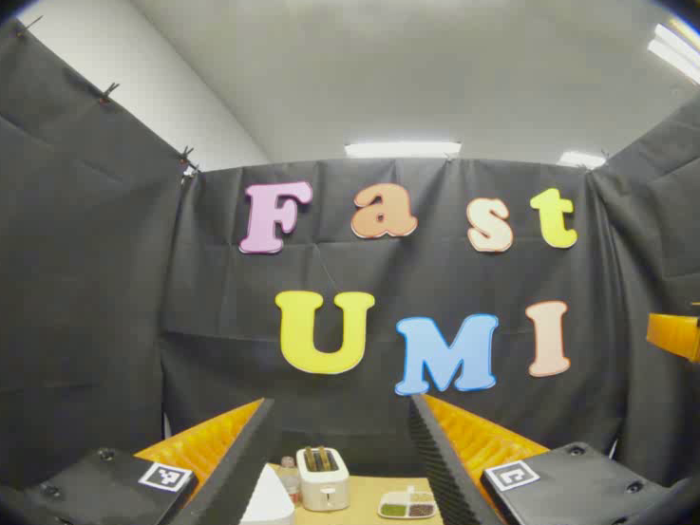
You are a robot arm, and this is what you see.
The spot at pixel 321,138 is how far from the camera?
I'd say 308.0 centimeters.
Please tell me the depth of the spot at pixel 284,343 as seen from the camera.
I'd say 103.1 centimeters.
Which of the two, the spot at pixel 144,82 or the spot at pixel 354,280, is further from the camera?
The spot at pixel 144,82 is more distant.
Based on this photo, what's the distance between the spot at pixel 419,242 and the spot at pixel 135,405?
Estimated: 131.4 centimeters.
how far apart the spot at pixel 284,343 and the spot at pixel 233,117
Roughly 293.7 centimeters in a straight line.
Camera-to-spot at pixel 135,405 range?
Looks like 81.4 centimeters.
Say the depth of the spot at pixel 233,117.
The camera is 277.6 centimeters from the spot at pixel 233,117.
